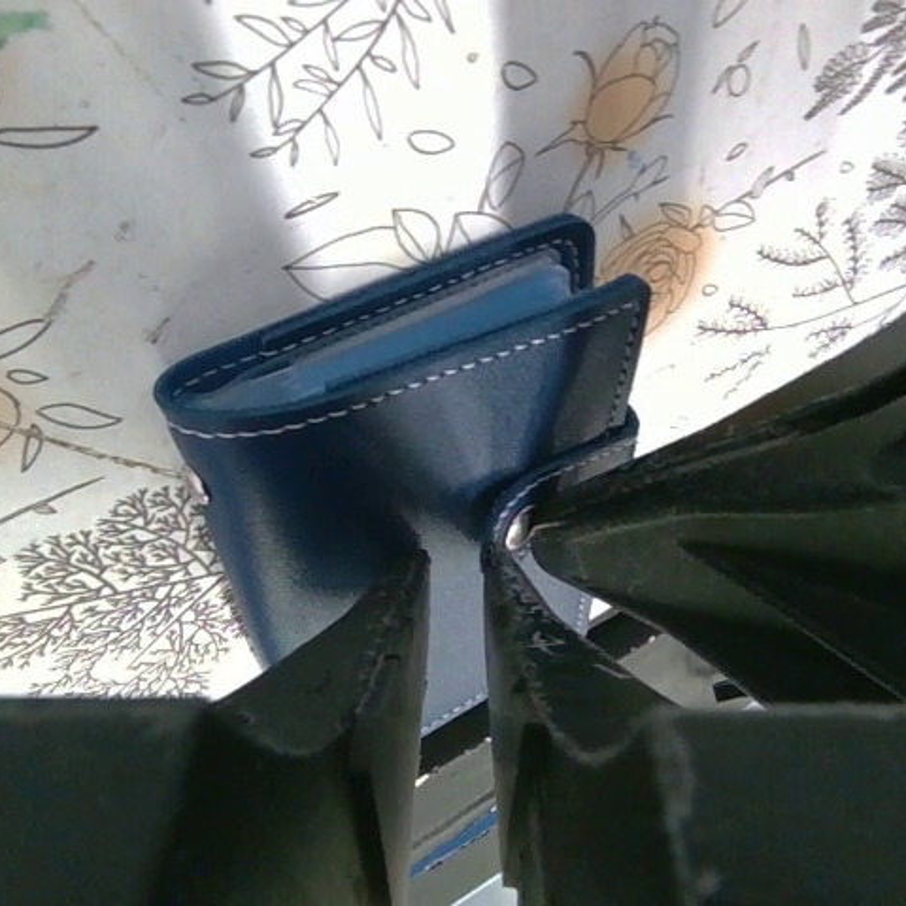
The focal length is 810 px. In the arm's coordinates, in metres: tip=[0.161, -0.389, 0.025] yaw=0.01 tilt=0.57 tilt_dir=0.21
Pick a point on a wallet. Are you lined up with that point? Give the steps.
Wallet: at (378, 423)
Where the gripper would land: (447, 559)
Gap right in the image ≈ -0.011 m
Gap up in the image ≈ 0.038 m
Image right, in the arm's axes = (cos(yaw), sin(yaw)) = (cos(0.01), sin(0.01)) = (1.000, 0.010)
Image up, in the arm's axes = (-sin(yaw), cos(yaw)) = (-0.010, 1.000)
Move = gap right × image right + gap up × image up = -0.011 × (1.000, 0.010) + 0.038 × (-0.010, 1.000) = (-0.011, 0.038) m
Goal = tip + move = (0.161, -0.389) + (-0.011, 0.038) = (0.150, -0.351) m
Distance to move = √((-0.011)² + 0.038²) = 0.040 m
Lined up (within 0.02 m)? 0.040 ≥ 0.02, so no
